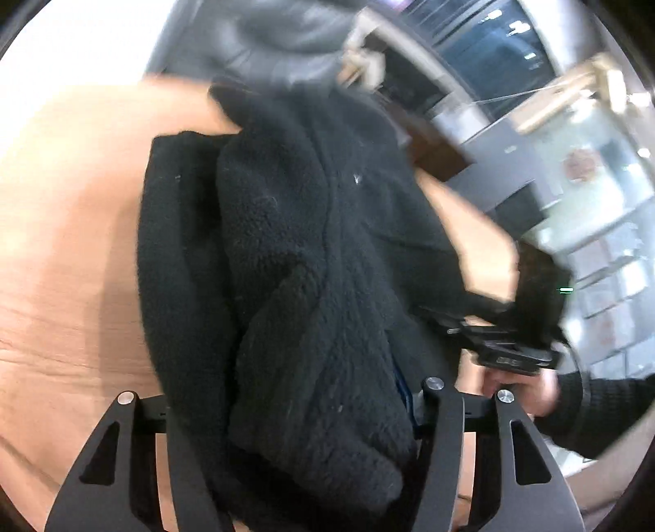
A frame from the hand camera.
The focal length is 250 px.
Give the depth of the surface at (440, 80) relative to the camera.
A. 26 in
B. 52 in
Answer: B
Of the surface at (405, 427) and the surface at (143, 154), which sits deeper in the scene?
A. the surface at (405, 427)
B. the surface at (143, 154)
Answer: B
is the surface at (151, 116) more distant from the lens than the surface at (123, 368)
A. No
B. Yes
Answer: B
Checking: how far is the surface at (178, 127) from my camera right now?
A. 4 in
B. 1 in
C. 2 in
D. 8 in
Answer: D
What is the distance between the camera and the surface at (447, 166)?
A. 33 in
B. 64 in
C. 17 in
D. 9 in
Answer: B
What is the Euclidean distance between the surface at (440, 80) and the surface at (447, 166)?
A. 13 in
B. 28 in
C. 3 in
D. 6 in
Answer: B
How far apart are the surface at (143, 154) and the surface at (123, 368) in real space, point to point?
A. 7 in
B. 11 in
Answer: A
